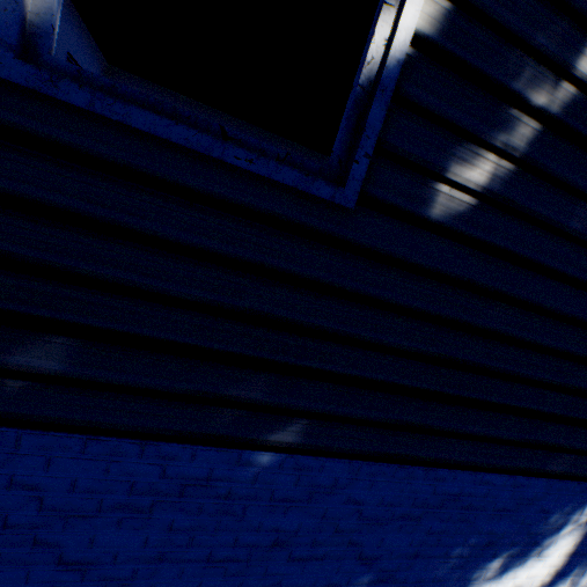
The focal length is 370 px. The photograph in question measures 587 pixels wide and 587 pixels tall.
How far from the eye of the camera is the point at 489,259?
4.91ft

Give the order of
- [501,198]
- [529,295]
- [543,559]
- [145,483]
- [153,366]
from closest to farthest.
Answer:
[153,366] → [145,483] → [501,198] → [529,295] → [543,559]

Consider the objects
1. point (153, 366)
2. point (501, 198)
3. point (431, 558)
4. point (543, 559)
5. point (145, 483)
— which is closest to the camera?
point (153, 366)

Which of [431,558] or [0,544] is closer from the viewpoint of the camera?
[0,544]

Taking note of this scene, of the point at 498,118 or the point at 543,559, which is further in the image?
the point at 543,559

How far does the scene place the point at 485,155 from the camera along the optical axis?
1.38 m

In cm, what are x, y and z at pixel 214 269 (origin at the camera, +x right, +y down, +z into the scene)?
(-25, -8, 121)

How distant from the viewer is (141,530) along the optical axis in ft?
4.50

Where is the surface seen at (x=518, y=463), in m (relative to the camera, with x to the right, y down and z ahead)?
(1.18, 0.90, 1.87)

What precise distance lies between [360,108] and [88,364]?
1209mm

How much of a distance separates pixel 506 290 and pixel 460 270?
0.27 meters

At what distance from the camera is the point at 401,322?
4.78 ft

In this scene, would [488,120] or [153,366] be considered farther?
[488,120]

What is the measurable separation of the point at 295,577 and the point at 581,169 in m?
2.16

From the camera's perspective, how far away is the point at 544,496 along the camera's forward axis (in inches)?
78.8

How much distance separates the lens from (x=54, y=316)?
3.68ft

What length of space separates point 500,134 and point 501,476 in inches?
64.7

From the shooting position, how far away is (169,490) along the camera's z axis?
1.36 metres

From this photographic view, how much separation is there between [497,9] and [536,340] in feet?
4.29

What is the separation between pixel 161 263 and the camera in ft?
3.83

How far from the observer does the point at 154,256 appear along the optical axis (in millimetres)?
1157

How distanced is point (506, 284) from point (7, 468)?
1957 mm

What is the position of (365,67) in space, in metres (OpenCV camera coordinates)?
(0.23, -0.72, 1.23)
